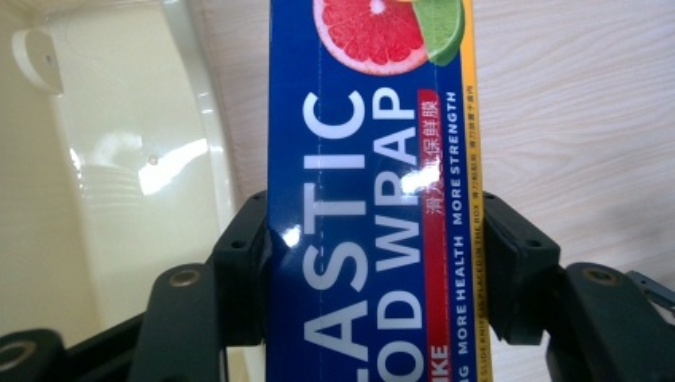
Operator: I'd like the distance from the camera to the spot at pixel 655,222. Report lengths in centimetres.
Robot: 39.7
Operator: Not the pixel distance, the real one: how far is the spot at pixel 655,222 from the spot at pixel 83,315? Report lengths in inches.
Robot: 23.3
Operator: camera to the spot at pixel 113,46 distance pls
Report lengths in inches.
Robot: 12.0
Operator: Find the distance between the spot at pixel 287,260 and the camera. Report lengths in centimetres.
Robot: 8.3
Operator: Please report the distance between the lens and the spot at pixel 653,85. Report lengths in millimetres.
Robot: 392
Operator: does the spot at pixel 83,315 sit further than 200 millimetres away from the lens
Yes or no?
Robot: Yes.
